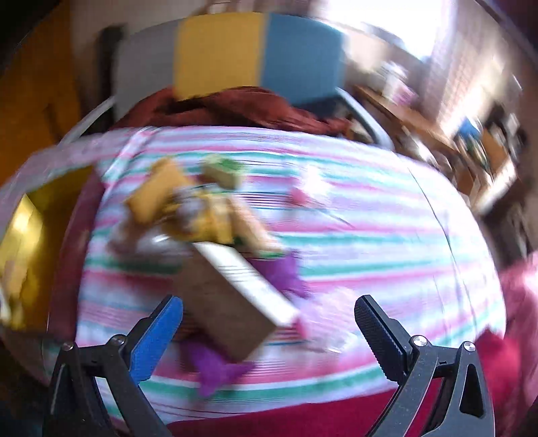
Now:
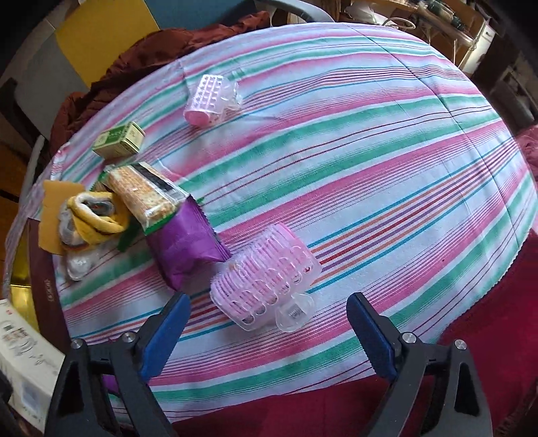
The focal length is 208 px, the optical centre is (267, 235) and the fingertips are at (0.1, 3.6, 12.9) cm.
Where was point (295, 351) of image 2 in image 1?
[326, 373]
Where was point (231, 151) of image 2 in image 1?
[314, 231]
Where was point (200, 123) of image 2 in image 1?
[298, 200]
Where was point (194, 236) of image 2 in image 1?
[291, 275]
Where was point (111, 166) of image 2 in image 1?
[218, 187]
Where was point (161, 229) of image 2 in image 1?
[271, 259]
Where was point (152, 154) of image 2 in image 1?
[252, 199]
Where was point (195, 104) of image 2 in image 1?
[302, 185]
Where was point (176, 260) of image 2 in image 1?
[274, 283]
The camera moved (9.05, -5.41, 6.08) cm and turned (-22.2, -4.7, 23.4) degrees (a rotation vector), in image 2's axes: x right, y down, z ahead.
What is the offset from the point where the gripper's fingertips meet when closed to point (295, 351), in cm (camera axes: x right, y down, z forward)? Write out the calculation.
Same point in image 1: (326, 373)
Lens distortion: too large to triangulate
Depth by eye ≈ 13.6 cm
Right of the camera ≈ 2.0 cm
Down from the camera ≈ 8.6 cm
From the fingertips = (right, down, depth) - fingertips = (2.0, 8.6, 13.6) - (0.1, 3.6, 12.9) = (1.9, 5.0, 0.7) cm
If I closed now, would that point be between the fingertips? no
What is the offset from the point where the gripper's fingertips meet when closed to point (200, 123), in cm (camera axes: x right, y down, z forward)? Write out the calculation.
Same point in image 1: (298, 200)
Lens distortion: too large to triangulate
Depth by eye ≈ 18.5 cm
Right of the camera ≈ -7.0 cm
Down from the camera ≈ -11.7 cm
From the fingertips = (right, down, depth) - fingertips = (-7.0, -11.7, 18.5) - (0.1, 3.6, 12.9) = (-7.1, -15.3, 5.6) cm
If I closed now, would that point be between the fingertips? no
